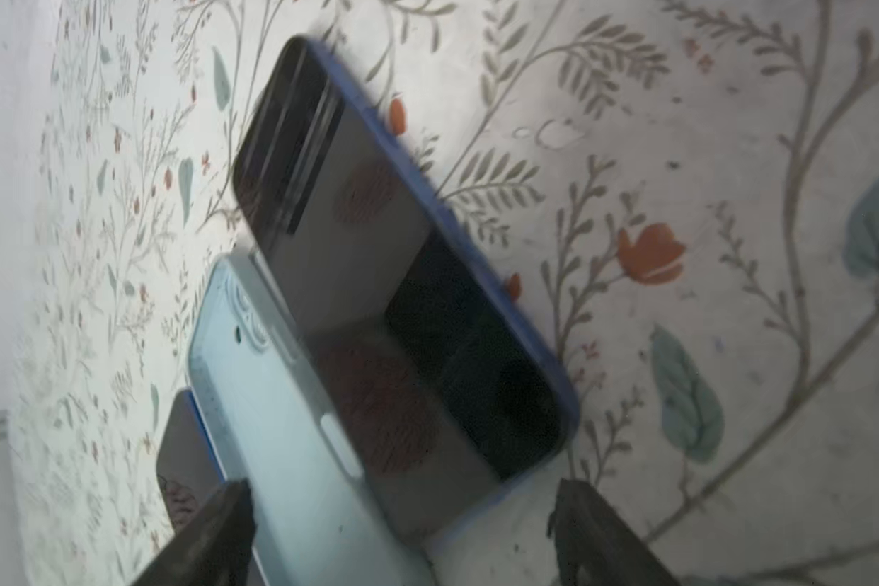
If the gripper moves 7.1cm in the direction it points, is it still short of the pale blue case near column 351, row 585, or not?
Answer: no
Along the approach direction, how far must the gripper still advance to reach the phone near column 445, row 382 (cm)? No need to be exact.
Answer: 3cm
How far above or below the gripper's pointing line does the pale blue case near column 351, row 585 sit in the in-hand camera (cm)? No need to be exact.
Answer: down by 8cm
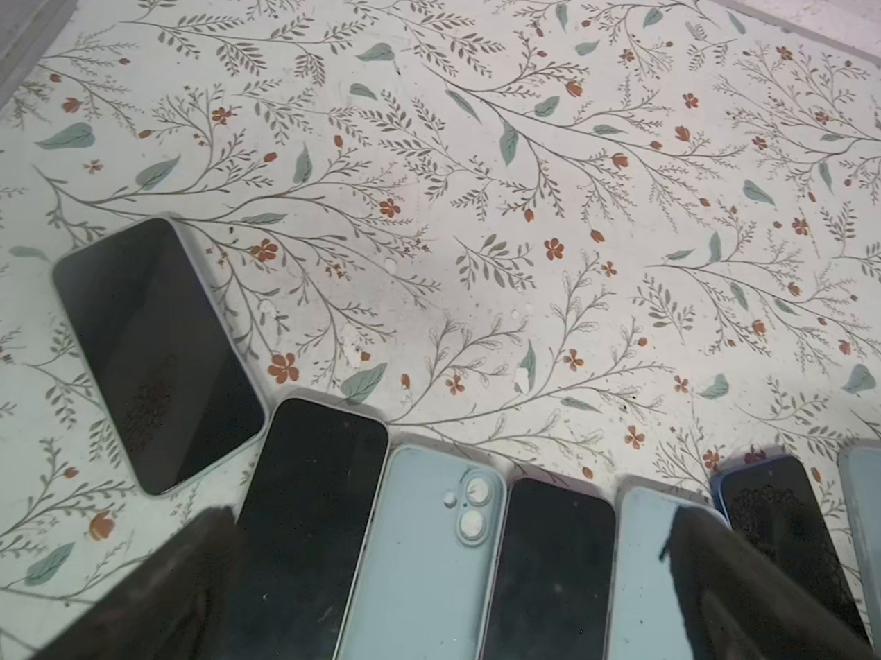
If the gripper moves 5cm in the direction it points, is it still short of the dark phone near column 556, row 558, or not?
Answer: yes
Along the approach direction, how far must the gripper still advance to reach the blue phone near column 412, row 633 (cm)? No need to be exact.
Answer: 8cm
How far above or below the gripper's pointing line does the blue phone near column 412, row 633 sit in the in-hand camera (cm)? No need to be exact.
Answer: down by 20cm
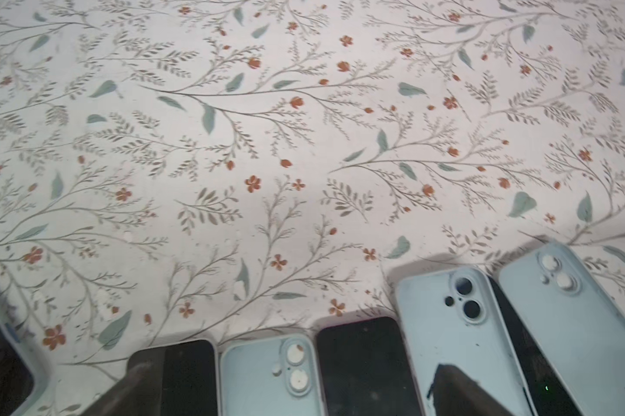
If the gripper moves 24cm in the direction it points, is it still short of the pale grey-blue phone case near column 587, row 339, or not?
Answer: no
